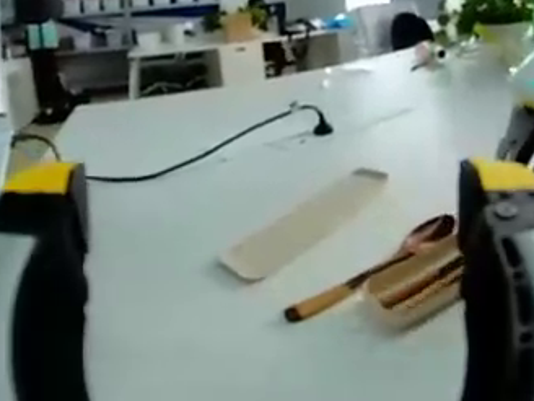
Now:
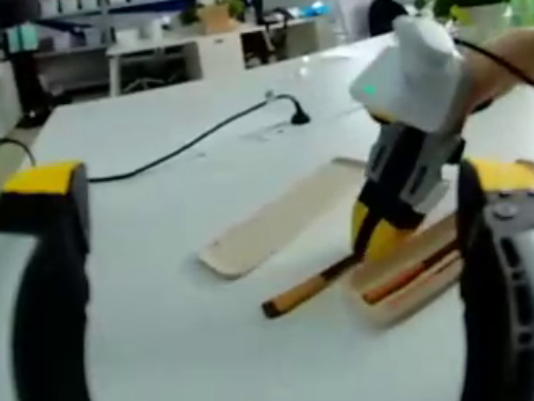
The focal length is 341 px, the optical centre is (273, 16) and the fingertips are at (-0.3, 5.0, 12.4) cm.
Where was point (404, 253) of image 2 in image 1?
[421, 261]
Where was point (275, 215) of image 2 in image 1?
[296, 223]
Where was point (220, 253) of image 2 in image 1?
[241, 257]
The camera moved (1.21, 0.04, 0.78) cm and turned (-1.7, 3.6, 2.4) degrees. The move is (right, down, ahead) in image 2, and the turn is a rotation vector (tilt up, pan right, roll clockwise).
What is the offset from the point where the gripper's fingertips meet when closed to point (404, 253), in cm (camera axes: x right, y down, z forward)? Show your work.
In image 1: (421, 261)
Lens distortion: too large to triangulate
Estimated depth ≈ 21.8 cm
Right of the camera ≈ 10.9 cm
Down from the camera ≈ 19.8 cm
From the fingertips = (right, down, depth) - fingertips = (10.9, 19.8, 21.8) - (-0.3, 5.0, 12.4) = (11.2, 14.8, 9.4) cm
Would the fingertips close on that exact spot? no
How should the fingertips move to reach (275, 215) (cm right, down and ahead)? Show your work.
In image 1: (296, 223)
Lens distortion: too large to triangulate
Estimated depth ≈ 32.3 cm
Right of the camera ≈ 0.3 cm
Down from the camera ≈ 21.6 cm
From the fingertips = (right, down, depth) - fingertips = (0.3, 21.6, 32.3) - (-0.3, 5.0, 12.4) = (0.6, 16.6, 19.9) cm
Would the fingertips close on that exact spot? no
